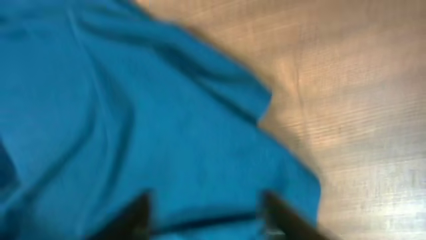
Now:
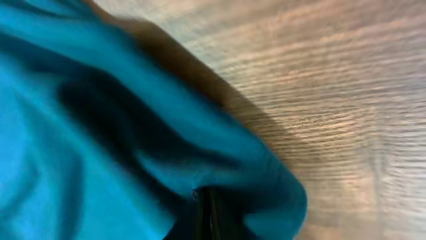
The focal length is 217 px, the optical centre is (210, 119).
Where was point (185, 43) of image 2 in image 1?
[208, 33]
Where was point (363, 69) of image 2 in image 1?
[285, 39]
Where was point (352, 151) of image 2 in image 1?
[286, 73]
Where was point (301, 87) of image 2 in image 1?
[262, 49]
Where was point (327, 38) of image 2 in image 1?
[270, 28]
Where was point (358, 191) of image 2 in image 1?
[291, 91]
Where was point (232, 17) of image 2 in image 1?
[231, 21]
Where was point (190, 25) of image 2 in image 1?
[210, 25]
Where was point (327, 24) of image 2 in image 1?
[269, 23]
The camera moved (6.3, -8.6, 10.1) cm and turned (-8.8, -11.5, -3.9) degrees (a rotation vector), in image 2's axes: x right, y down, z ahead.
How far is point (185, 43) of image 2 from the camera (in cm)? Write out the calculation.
Same point in image 1: (208, 33)
Lens distortion: small
Corrected for the turn = (208, 33) rotated by (8.8, 11.5, 3.9) degrees = (261, -9)
Shift in x = 261 - 185 = 76 px
Pixels from centre = 261 - 210 = 51 px
Depth = (focal length * move right - pixels from centre * move ahead) / shift = (217 * 6.3 - 51 * 10.1) / 76 = (1367.1 - 515.1) / 76 = 852 / 76 = 11.2 cm
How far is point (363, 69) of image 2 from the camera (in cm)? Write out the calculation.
Same point in image 1: (285, 39)
Lens distortion: small
Corrected for the turn = (285, 39) rotated by (8.8, 11.5, 3.9) degrees = (354, -5)
Shift in y = -5 - 69 = -74 px
Pixels from centre = -5 - 119 = -124 px
Depth = (focal length * move down - pixels from centre * move ahead) / shift = (217 * (-8.6) - (-124) * 10.1) / (-74) = (-1866.2 - (-1252.4)) / (-74) = -613.8 / (-74) = 8.3 cm
